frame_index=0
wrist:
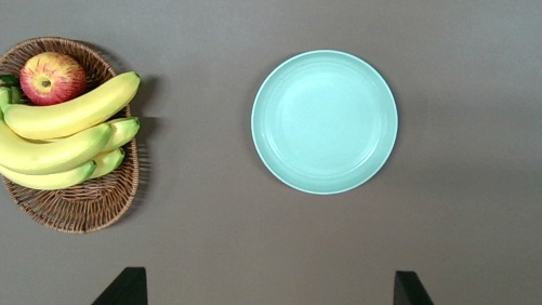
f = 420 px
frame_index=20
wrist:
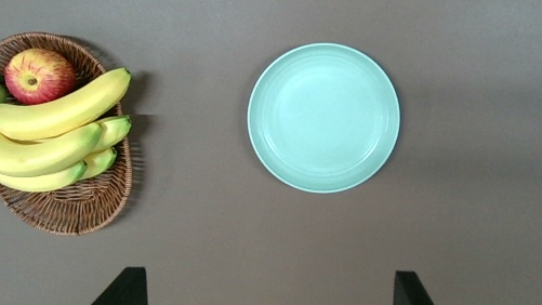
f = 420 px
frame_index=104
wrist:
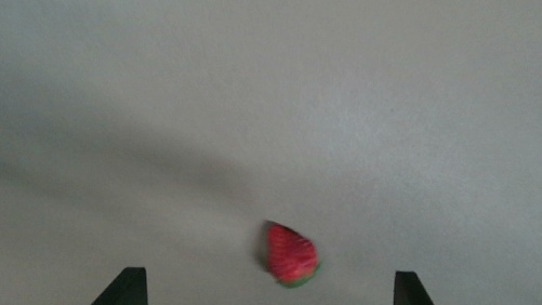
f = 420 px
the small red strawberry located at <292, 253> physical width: 3.2 centimeters
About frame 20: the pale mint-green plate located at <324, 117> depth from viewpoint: 56.9 centimeters
